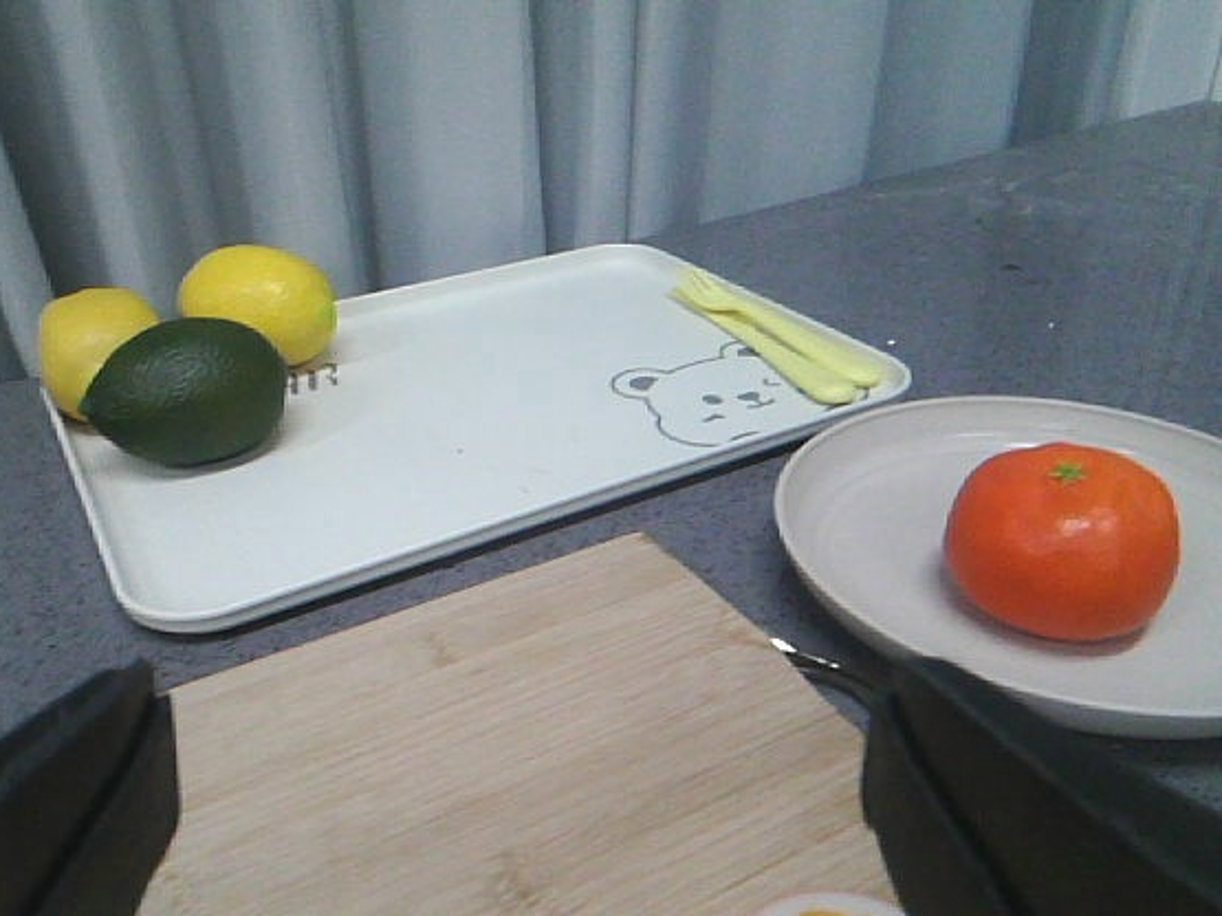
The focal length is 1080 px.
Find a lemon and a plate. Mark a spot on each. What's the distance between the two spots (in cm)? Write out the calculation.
Lemon: pixel (265, 287), depth ~ 54.1 cm
Plate: pixel (866, 494), depth ~ 44.3 cm
Difference in the image plane ~ 28.7 cm
Depth difference = 54.1 - 44.3 = 9.8 cm
Distance = sqrt(difference in the image plane**2 + depth difference**2) = sqrt(28.7**2 + 9.8**2) = 30.3 cm
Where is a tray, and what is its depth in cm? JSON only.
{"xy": [496, 401], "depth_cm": 54.0}
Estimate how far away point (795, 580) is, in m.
0.407
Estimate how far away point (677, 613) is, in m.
0.366
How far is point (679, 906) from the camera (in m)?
0.267
